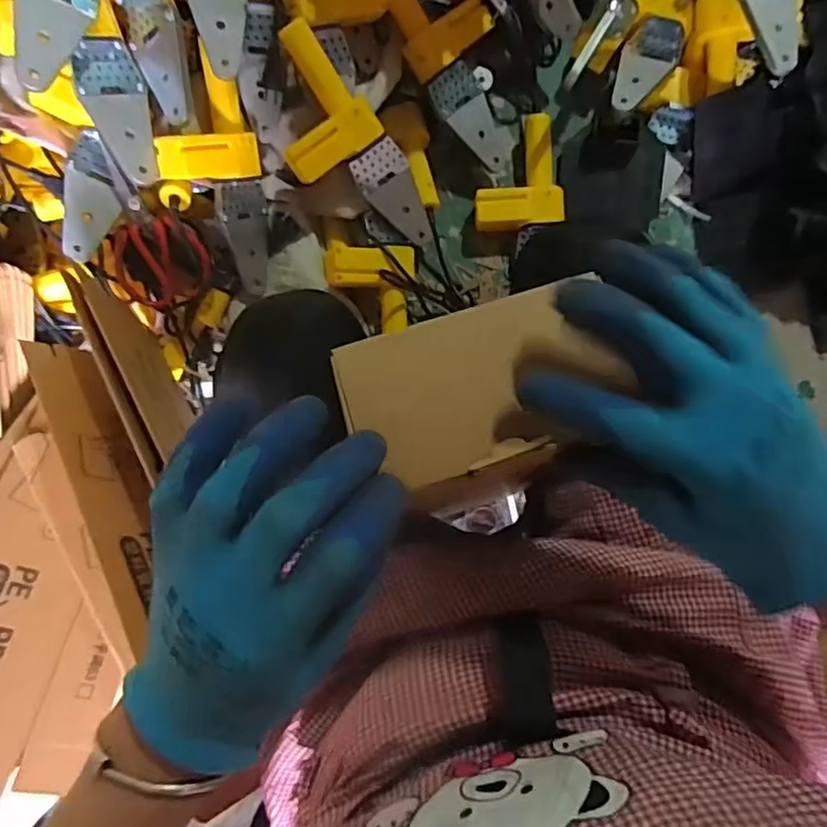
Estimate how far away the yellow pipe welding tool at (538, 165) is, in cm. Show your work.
Edges: (525, 115), (525, 227)
Actual size parallel to the image plane ≈ 14.6 cm
Size in pixels = 227 - 115 = 112 px
Focal length ≈ 610 px
Distance from the camera = focal length · actual size / size in pixels = 610 · 14.6 / 112 = 79.5 cm
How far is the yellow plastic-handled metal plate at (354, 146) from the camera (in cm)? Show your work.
Edges: (279, 33), (428, 243)
Actual size parallel to the image plane ≈ 31.0 cm
Size in pixels = √((428 - 279)² + (243 - 33)²) = 257 px
Distance from the camera = focal length · actual size / size in pixels = 610 · 31.0 / 257 = 73.6 cm
